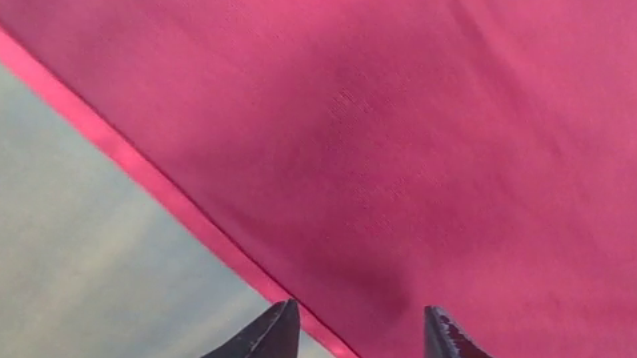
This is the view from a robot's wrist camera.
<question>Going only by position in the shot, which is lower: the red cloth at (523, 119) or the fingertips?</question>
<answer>the fingertips</answer>
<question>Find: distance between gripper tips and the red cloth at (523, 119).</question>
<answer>7.3 centimeters</answer>
